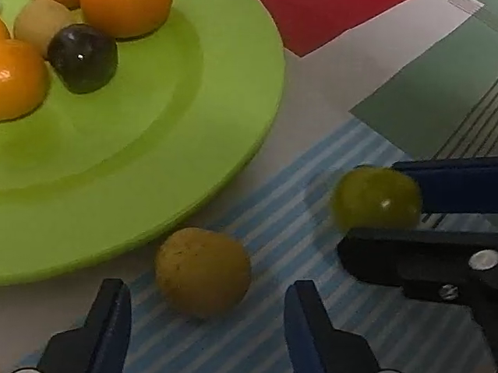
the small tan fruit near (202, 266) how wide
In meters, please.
0.026 m

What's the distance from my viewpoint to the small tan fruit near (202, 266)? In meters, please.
0.125 m

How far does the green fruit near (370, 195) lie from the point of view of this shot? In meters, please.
0.134 m

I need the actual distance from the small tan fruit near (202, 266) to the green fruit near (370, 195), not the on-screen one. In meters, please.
0.053 m

